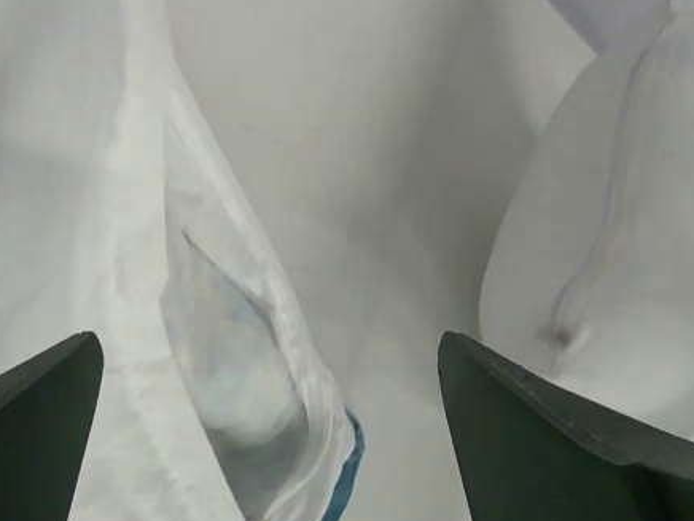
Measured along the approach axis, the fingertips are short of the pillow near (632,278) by 16.8 cm.
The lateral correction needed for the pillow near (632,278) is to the right.
